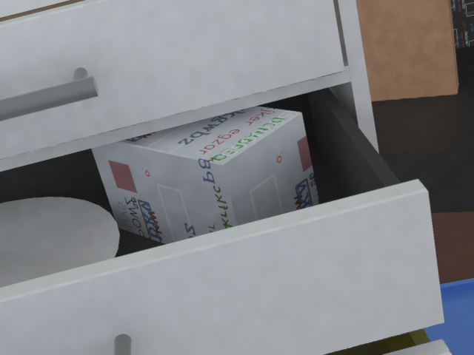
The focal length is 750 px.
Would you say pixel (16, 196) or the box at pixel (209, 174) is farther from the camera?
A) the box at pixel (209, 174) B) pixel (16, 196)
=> B)
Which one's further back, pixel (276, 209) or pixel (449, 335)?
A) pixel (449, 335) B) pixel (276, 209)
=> A)
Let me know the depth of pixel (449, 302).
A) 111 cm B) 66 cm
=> B)
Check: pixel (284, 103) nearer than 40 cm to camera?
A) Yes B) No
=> B)
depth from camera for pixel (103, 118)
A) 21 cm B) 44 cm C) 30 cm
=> B)
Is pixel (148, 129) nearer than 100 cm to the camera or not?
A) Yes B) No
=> A)
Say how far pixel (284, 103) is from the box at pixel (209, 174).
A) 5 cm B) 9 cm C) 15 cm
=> C)
